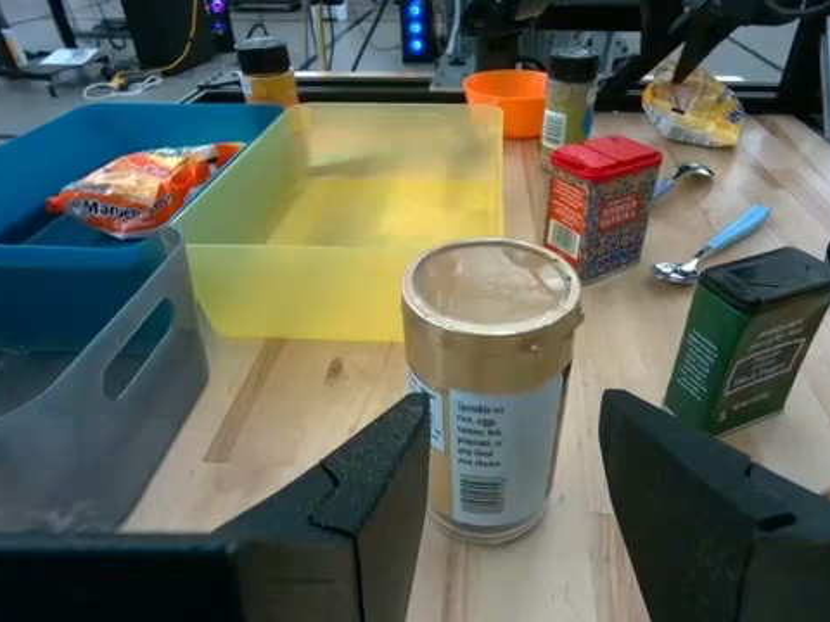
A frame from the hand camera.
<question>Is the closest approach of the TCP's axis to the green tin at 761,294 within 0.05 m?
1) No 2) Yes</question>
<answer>1) No</answer>
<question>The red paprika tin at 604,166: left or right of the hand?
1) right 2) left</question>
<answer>1) right</answer>
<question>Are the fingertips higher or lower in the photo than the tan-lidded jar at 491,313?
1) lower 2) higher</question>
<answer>1) lower</answer>
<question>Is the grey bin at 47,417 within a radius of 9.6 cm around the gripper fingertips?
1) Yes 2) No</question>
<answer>2) No</answer>
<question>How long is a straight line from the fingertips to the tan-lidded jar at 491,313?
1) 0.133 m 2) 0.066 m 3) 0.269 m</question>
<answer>2) 0.066 m</answer>
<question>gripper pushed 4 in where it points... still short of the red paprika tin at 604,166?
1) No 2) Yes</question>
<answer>2) Yes</answer>
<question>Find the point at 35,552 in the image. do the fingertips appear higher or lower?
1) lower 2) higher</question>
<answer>2) higher</answer>
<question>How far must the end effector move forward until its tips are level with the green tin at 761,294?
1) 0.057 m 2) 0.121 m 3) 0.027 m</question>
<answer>2) 0.121 m</answer>
